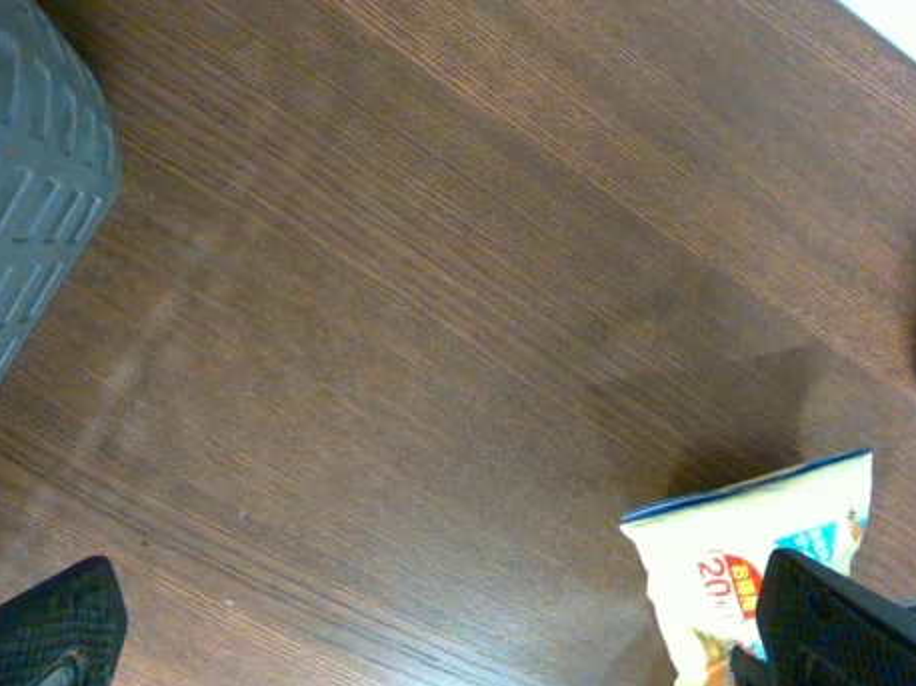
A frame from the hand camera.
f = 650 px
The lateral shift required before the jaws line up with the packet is one hundred twenty-six millimetres right.
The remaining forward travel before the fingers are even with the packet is one hundred seventy-five millimetres.
